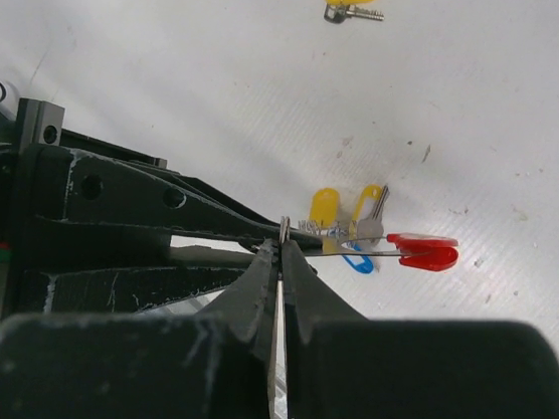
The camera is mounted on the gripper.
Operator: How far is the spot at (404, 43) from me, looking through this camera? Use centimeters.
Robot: Around 32.6 centimetres.
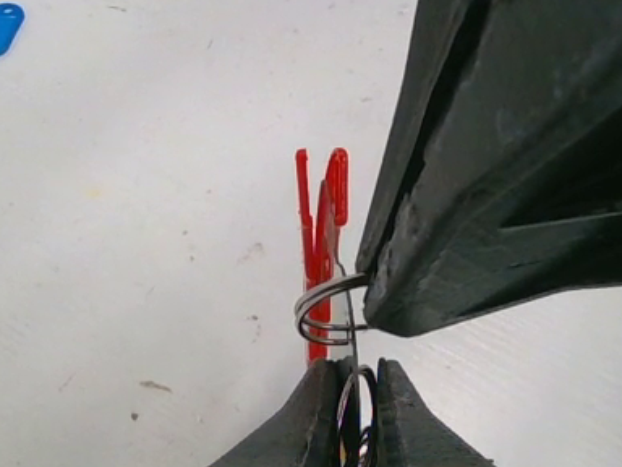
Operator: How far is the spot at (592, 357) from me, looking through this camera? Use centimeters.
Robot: Around 31.1 centimetres.
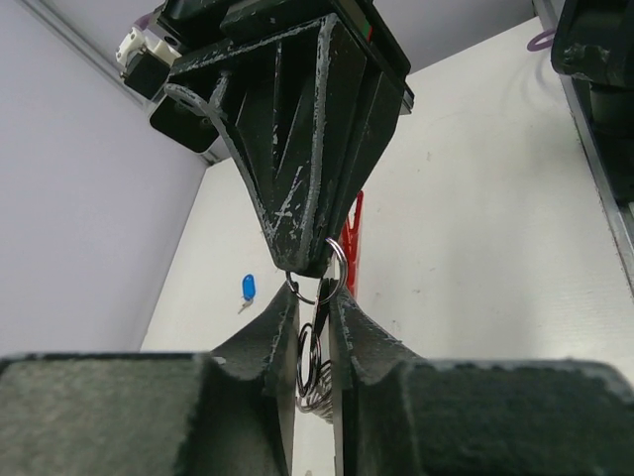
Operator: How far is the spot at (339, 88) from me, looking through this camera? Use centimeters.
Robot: Around 12.6 centimetres.
